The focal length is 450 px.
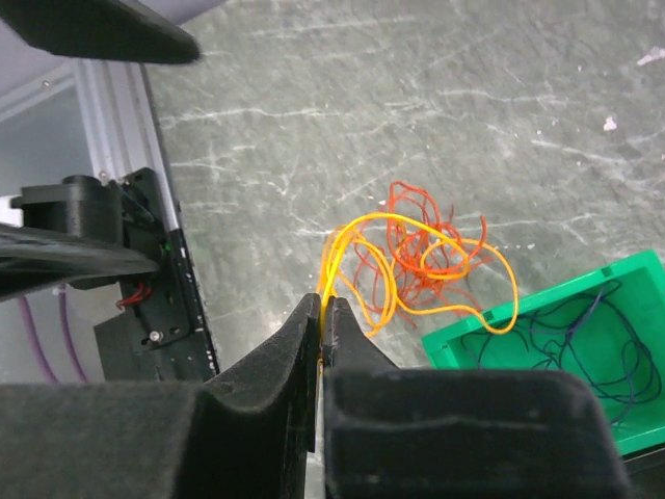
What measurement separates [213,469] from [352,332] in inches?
2.67

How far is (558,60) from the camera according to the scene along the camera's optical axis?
0.43 m

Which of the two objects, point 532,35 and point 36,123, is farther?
point 36,123

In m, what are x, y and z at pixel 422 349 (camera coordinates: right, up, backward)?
(0.083, -0.092, -0.414)

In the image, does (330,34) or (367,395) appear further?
(330,34)

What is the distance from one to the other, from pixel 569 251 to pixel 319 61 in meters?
0.32

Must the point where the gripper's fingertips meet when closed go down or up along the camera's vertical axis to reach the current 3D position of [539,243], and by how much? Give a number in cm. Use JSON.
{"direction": "up", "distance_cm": 2.3}

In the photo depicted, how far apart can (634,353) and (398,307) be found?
0.20m

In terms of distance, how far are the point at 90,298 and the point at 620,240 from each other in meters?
0.54

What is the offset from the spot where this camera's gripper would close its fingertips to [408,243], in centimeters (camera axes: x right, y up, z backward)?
(7.5, 2.3, -28.3)

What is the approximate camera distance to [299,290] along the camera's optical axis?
0.45 meters

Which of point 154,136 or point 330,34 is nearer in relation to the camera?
point 330,34

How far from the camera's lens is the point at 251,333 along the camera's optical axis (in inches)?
18.08

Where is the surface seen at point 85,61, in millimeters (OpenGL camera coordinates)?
(-313, 238, -575)

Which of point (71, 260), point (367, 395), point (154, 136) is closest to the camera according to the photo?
point (367, 395)

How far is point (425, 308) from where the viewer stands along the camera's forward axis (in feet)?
1.38

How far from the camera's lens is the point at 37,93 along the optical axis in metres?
0.59

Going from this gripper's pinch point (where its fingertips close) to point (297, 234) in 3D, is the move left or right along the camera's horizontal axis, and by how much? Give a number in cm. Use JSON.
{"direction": "left", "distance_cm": 3.4}

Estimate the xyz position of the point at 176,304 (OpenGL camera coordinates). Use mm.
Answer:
(-163, -57, -474)

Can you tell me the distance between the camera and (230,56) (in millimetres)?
527

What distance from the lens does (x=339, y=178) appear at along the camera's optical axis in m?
0.47

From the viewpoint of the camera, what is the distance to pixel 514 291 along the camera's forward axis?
0.40 meters

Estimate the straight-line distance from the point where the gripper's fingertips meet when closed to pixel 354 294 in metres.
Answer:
0.29

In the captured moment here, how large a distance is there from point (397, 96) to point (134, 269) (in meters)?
0.38

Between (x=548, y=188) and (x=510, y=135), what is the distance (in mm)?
63

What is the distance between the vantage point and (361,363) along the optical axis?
0.278 ft

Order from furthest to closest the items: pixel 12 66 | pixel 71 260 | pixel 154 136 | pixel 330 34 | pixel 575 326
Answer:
pixel 12 66, pixel 154 136, pixel 330 34, pixel 575 326, pixel 71 260
